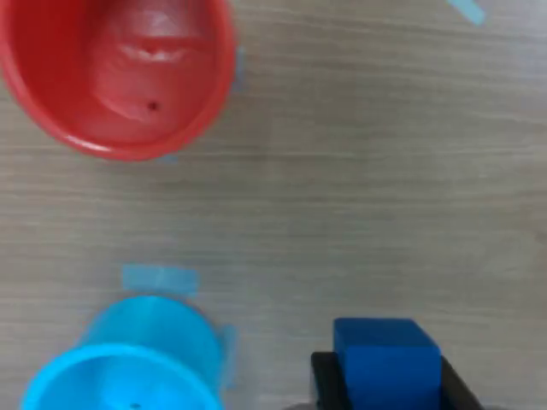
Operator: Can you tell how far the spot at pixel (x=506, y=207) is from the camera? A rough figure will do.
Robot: 30 centimetres
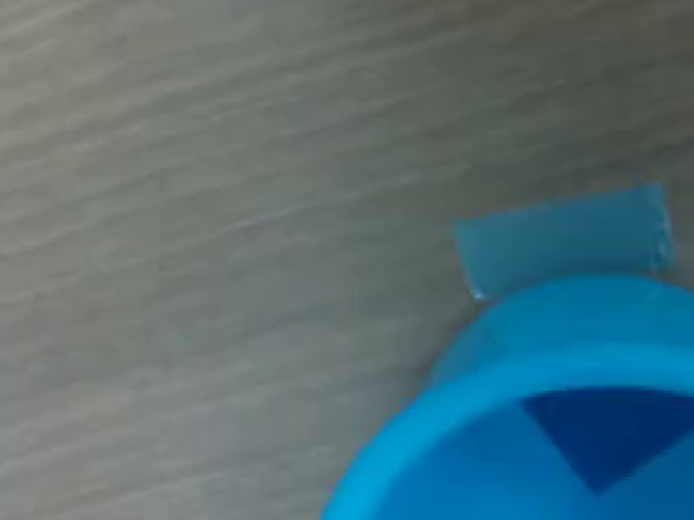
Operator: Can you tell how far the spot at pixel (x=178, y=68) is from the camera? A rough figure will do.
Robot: 25 centimetres
